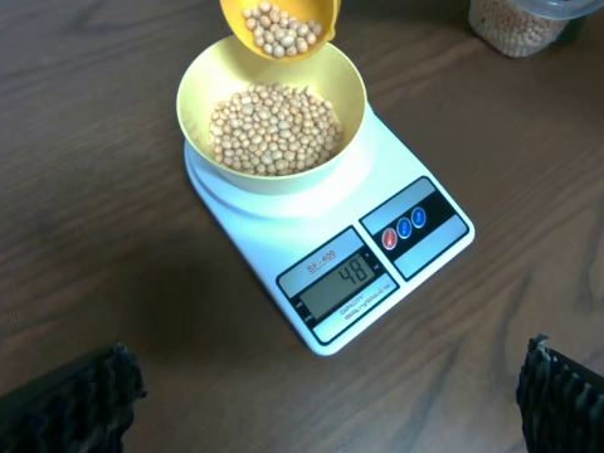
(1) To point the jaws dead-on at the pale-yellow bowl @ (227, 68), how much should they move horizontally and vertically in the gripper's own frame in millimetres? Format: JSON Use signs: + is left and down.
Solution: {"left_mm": 74, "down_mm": -47}
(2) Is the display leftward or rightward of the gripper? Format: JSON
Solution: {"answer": "right"}
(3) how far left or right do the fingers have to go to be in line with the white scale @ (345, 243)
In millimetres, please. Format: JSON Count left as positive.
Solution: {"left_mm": -9}
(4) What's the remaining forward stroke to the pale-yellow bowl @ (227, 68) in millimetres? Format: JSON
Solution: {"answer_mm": 232}
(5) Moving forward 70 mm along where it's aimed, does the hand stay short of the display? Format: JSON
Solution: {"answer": true}
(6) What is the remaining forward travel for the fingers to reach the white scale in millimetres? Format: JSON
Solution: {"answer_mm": 181}
